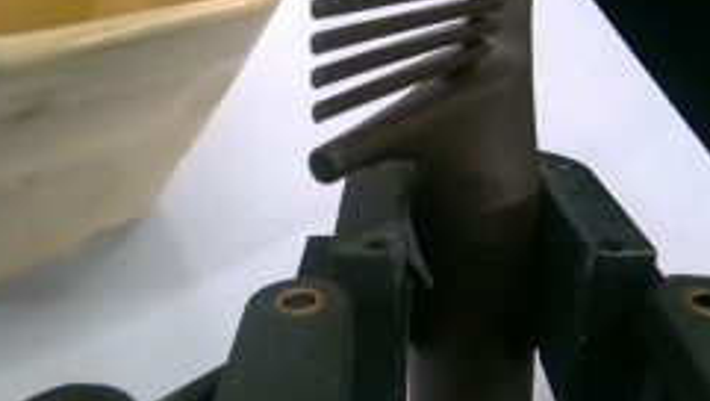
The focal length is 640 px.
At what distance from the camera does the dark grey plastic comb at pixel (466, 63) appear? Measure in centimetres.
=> ~8.1 cm.
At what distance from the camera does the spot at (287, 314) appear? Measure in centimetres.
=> ~7.2 cm.
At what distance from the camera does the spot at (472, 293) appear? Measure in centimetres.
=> ~8.9 cm.
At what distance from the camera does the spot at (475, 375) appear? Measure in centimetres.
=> ~9.3 cm.
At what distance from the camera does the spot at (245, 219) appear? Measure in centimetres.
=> ~23.9 cm.
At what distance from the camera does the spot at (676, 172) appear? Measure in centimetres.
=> ~41.1 cm.
